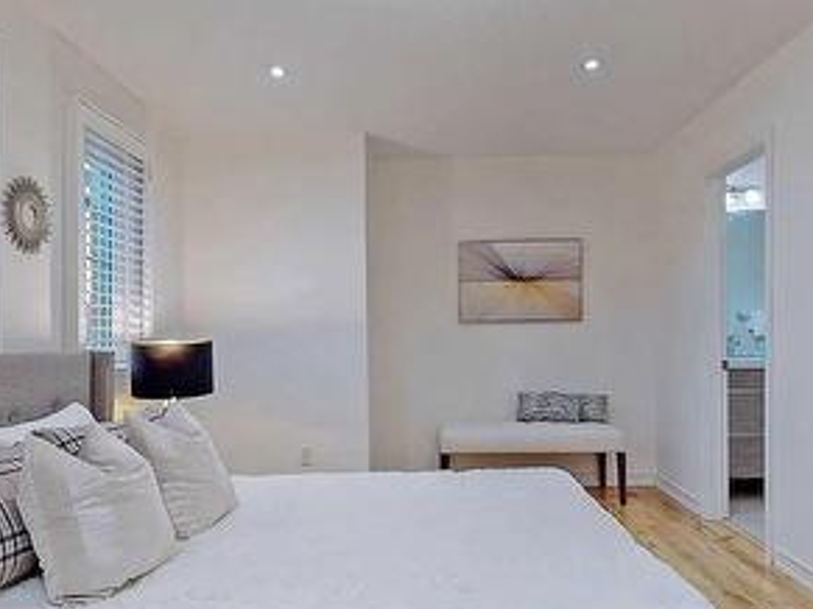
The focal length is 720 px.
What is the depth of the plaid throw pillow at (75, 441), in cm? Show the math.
Edge pixels: (32, 434), (124, 429)
Physical size ≈ 25.0 cm
Size in the image = √((124 - 32)² + (434 - 429)²) = 92 px
Distance = focal length × physical size / size in the image = 720 × 25.0 / 92 = 195.7 cm
